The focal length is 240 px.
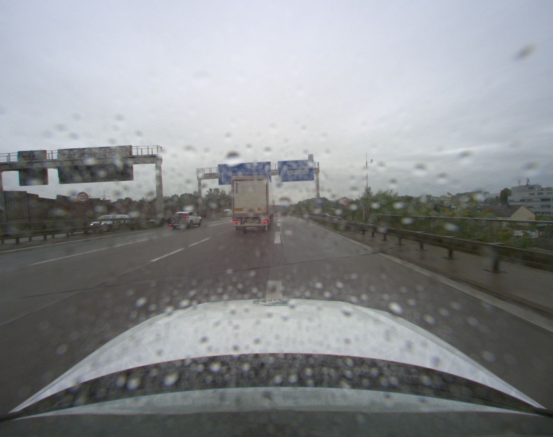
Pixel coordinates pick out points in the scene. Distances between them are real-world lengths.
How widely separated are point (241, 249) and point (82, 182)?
1124 inches

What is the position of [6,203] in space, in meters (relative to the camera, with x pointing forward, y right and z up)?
(28.49, -33.55, 1.80)

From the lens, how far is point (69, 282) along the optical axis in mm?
5161

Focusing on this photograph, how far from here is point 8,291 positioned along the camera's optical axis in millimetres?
4591

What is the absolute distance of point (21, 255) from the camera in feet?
28.5

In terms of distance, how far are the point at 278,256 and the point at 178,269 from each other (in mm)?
3102

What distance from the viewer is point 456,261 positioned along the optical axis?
6.29 metres

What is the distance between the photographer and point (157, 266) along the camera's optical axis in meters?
6.58

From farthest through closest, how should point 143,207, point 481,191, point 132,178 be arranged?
point 143,207 → point 132,178 → point 481,191

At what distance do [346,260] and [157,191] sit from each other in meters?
24.8

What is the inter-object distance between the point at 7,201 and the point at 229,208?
3322 cm

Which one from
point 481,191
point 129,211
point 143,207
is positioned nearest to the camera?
point 481,191

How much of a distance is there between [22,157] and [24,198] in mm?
6347

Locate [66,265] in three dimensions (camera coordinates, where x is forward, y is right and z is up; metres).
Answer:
(6.89, -6.19, -1.37)

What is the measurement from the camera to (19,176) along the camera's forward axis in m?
27.3

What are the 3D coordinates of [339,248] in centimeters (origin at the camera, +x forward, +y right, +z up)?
(926, 242, -111)

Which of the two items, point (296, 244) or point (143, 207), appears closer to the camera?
point (296, 244)

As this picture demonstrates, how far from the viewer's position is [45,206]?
3340 cm

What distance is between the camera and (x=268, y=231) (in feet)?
50.7

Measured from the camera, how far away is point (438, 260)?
21.1ft

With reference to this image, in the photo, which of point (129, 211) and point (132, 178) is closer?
point (132, 178)

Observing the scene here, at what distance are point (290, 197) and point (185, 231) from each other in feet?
28.5

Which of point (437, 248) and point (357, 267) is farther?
point (437, 248)
